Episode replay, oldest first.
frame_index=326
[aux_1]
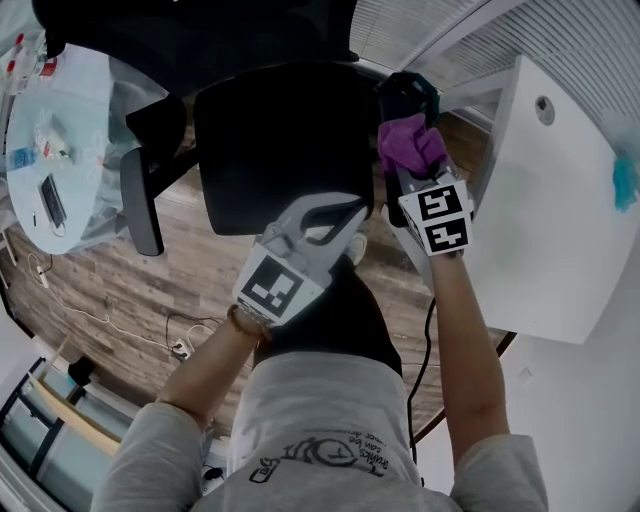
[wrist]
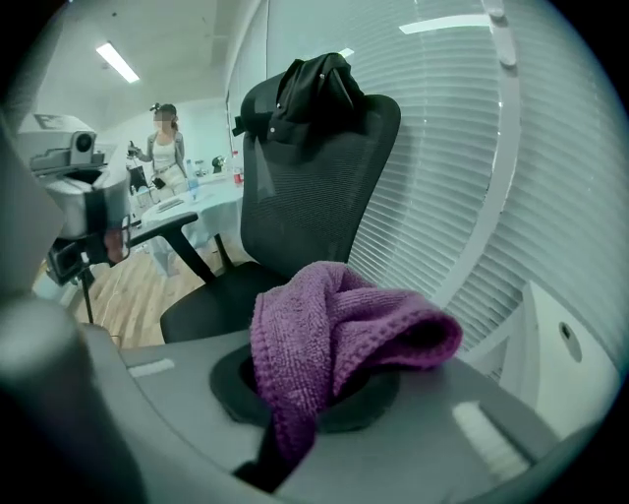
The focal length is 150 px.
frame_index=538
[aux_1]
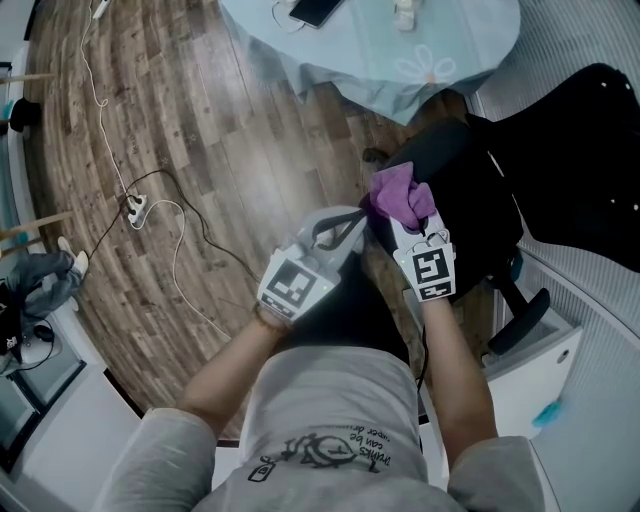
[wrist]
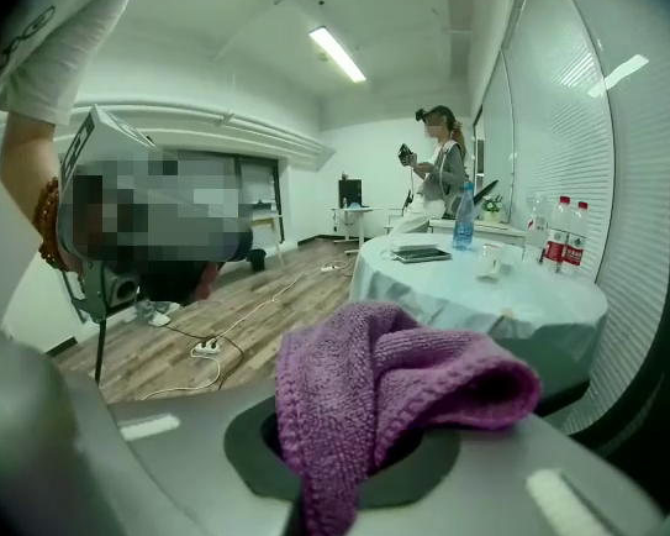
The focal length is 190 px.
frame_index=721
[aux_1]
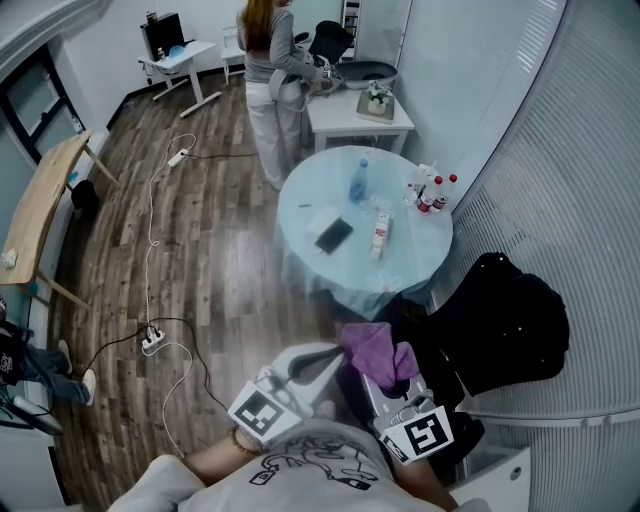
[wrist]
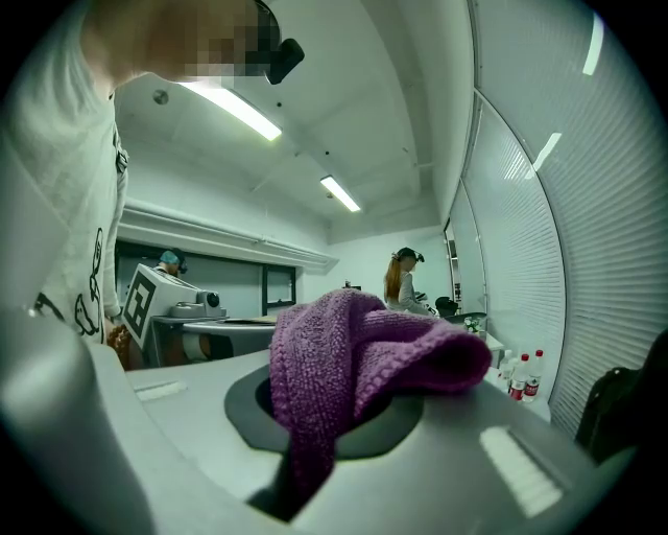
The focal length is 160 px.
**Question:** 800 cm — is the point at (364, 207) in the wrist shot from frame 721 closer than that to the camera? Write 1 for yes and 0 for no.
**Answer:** 1

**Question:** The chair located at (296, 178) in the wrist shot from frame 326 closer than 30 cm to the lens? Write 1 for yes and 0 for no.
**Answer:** 0

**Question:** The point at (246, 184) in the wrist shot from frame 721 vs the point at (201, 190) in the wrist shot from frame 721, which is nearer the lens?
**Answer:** point at (201, 190) in the wrist shot from frame 721

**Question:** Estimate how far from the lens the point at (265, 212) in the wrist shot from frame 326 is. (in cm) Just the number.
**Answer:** 48.0

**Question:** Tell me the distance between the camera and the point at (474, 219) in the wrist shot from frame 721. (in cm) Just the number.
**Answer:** 136.2

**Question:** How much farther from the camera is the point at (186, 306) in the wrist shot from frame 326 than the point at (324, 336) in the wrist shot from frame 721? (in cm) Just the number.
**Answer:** 33.4

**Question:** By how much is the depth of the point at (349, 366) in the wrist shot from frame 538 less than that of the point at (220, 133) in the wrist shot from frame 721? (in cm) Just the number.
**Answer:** 151.2

